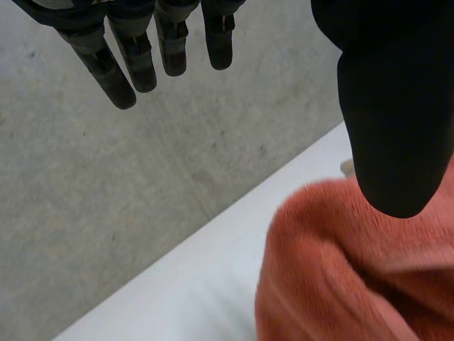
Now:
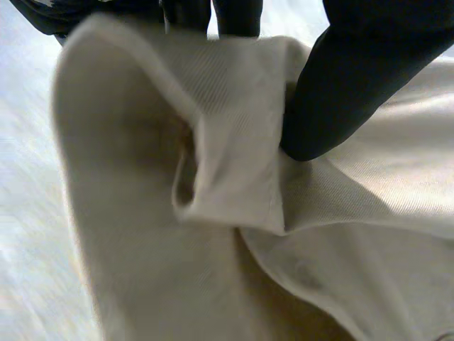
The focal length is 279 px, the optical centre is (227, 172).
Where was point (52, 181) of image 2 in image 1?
out of view
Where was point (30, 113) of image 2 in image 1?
out of view
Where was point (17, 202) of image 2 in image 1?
out of view
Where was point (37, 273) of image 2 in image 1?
out of view
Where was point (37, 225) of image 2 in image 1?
out of view
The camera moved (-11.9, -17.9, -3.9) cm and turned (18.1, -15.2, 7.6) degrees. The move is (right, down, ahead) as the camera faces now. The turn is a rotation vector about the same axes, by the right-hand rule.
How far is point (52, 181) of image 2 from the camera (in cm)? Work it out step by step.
Same point in image 1: out of view, so can't triangulate
Estimated depth ≈ 69.9 cm
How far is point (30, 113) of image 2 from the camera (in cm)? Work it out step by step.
Same point in image 1: out of view, so can't triangulate
Estimated depth ≈ 73.3 cm
